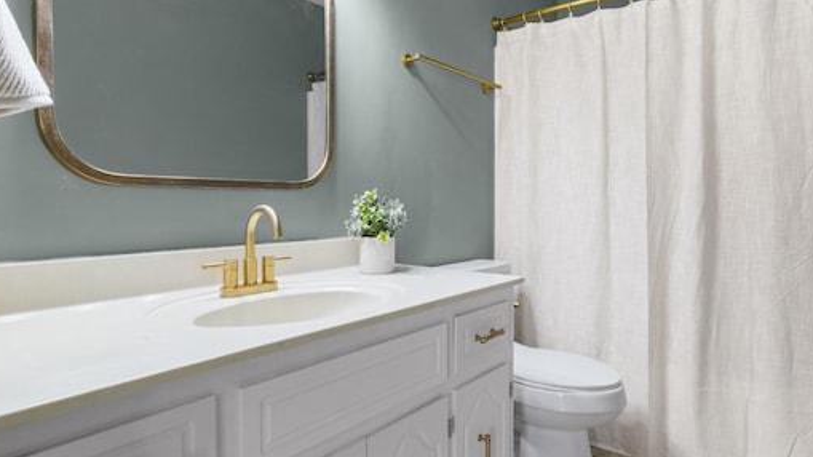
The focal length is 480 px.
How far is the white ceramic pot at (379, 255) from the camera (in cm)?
143.8
